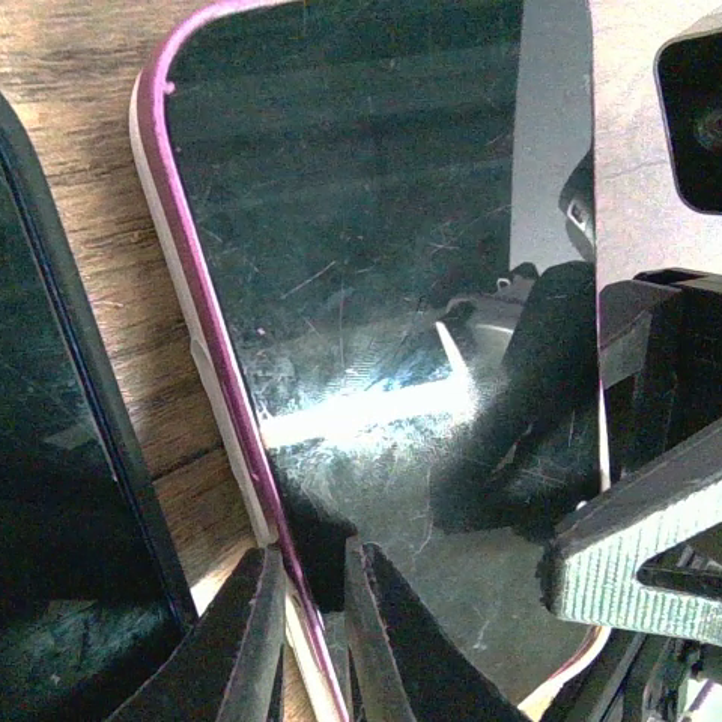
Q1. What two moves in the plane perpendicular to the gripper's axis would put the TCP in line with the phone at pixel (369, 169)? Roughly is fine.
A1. 1 cm right; 6 cm up

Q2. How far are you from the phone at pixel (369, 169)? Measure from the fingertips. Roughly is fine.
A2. 6 cm

